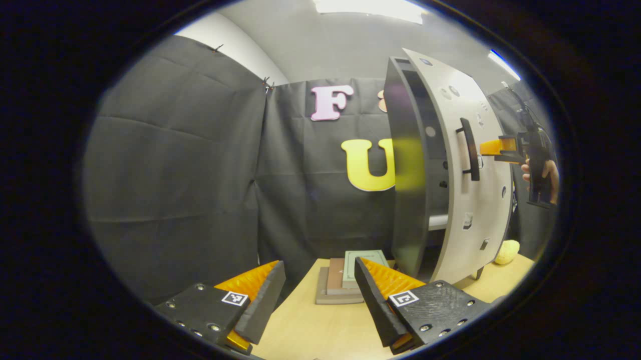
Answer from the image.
The photo places the point at (413, 212) at a depth of 42.5 centimetres.
Taking depth into account, the point at (421, 86) and the point at (312, 167) are 78.3 centimetres apart.
The distance between the camera and the point at (218, 197) comes out to 65.7 centimetres.
